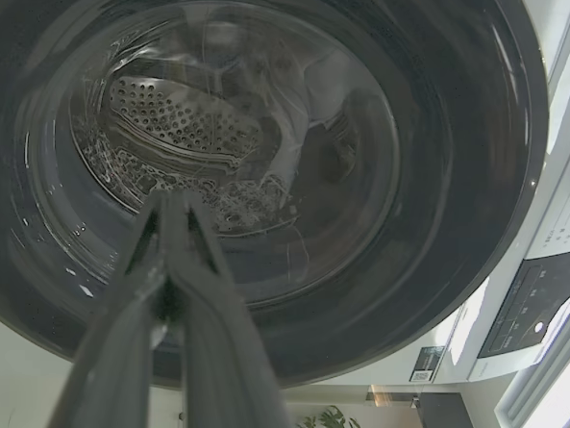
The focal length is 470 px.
**Question:** Determine whether pixel (355, 176) is positioned farther from the camera than pixel (39, 20).
**Answer:** yes

**Question:** For pixel (439, 236) and pixel (55, 34), whose distance to the camera is larger?
**Answer:** pixel (439, 236)

